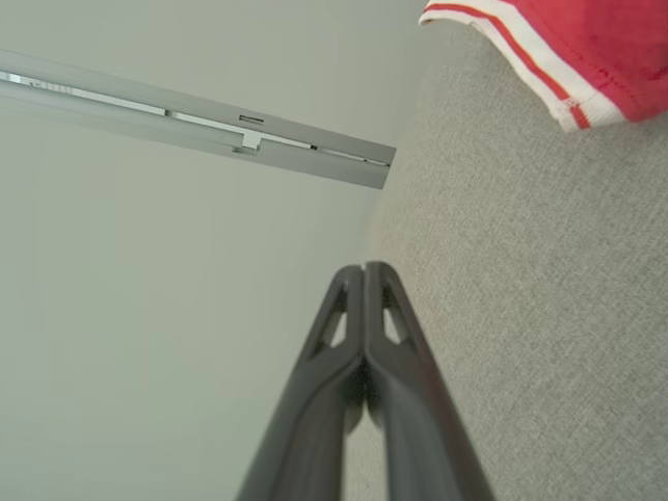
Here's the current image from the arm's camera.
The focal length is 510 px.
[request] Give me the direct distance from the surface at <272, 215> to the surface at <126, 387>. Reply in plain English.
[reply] Around 18.3 in, point to point.
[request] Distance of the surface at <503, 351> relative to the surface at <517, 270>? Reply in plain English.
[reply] The distance is about 1.5 in.
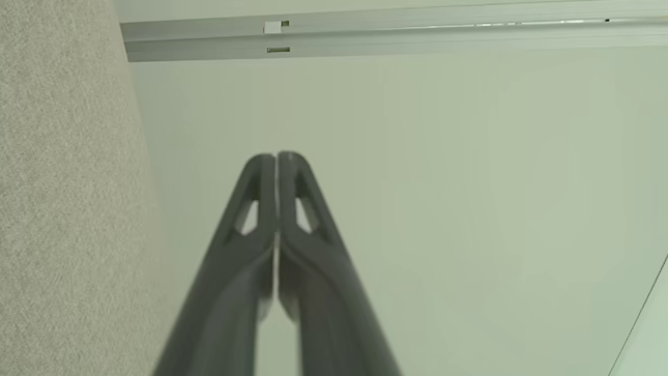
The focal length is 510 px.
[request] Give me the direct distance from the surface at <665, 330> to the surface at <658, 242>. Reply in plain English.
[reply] Around 9.7 in, point to point.
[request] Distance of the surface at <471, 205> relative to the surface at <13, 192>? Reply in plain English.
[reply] The distance is about 31.3 in.
